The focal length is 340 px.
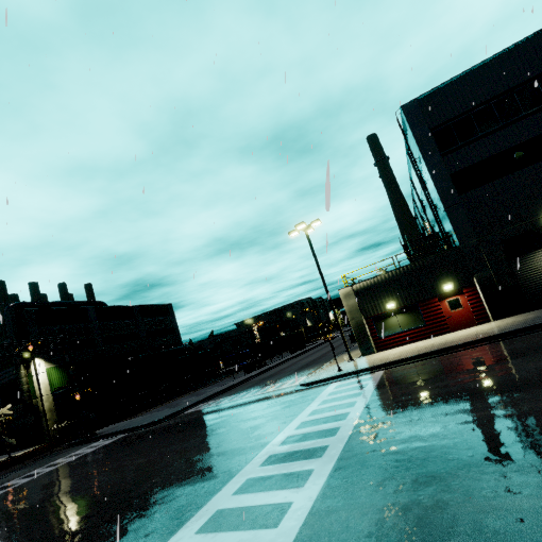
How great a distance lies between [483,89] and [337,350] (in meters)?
27.2

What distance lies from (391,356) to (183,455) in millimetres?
12459

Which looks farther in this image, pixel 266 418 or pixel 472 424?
pixel 266 418

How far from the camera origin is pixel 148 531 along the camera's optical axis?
698 cm

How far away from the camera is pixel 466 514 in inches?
180

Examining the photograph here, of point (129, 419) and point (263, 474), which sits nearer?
point (263, 474)

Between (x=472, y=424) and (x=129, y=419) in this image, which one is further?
(x=129, y=419)

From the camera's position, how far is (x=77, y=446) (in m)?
25.8

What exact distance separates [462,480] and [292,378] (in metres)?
20.9

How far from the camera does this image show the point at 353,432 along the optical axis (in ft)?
30.8

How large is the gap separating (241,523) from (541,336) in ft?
46.1

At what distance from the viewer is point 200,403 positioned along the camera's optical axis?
93.0ft

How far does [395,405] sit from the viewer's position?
35.0ft

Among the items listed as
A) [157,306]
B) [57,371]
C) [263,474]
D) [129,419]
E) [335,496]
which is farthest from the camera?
[157,306]

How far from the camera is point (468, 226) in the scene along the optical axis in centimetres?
2137

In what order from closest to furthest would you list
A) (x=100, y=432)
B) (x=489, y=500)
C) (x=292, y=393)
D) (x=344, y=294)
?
(x=489, y=500)
(x=292, y=393)
(x=344, y=294)
(x=100, y=432)

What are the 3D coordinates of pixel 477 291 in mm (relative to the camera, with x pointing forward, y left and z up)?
(21089, -12572, -1379)

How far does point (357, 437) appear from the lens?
887cm

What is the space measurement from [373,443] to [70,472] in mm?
16172

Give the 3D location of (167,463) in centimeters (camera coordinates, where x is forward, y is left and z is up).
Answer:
(1214, 388, -724)

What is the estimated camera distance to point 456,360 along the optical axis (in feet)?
47.1

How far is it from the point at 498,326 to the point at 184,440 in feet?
55.6

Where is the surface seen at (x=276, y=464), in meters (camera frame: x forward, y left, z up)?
(8.64, -0.14, -5.14)
